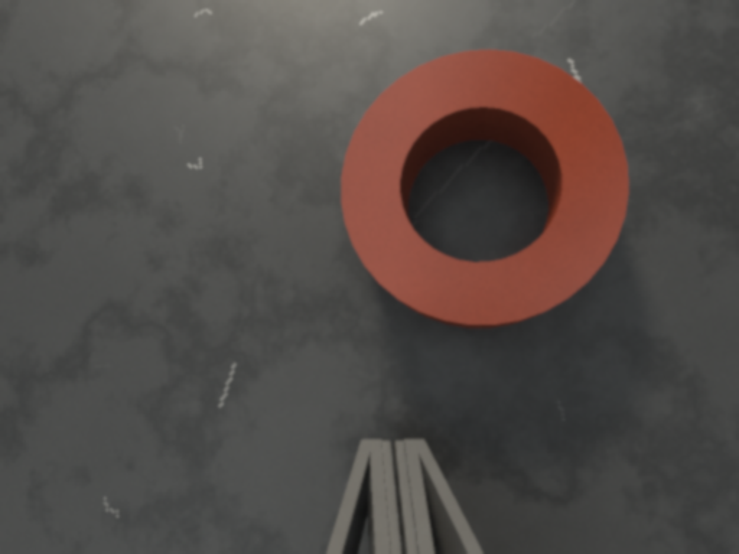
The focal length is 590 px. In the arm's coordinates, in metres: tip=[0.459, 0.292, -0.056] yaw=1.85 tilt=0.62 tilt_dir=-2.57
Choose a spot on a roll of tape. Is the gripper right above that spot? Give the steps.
Roll of tape: at (517, 120)
Where the gripper would land if lowered vertically: (398, 458)
Error right in the picture ≈ 0.027 m
Error up in the picture ≈ 0.071 m
Picture right, in the arm's axes = (cos(yaw), sin(yaw)) = (cos(1.85), sin(1.85)) = (-0.276, 0.961)
Picture up, in the arm's axes = (-sin(yaw), cos(yaw)) = (-0.961, -0.276)
Move = error right · picture right + error up · picture up = 0.027 · (-0.276, 0.961) + 0.071 · (-0.961, -0.276) = (-0.076, 0.006) m
Goal = tip + move = (0.459, 0.292) + (-0.076, 0.006) = (0.383, 0.298) m
Length of the move = √((-0.076)² + 0.006²) = 0.076 m
Lined up (within 0.02 m)? 0.076 ≥ 0.02, so no
